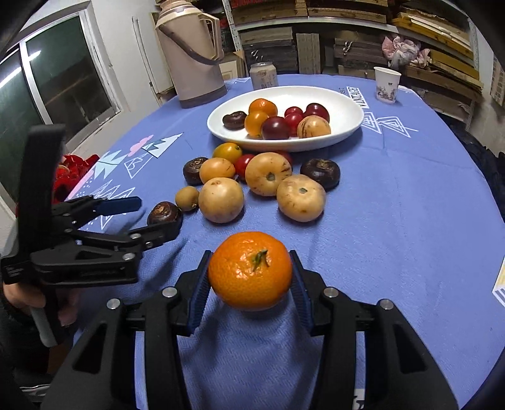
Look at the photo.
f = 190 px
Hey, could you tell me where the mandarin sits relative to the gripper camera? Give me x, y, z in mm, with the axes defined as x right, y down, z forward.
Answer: (0, 31, 92)
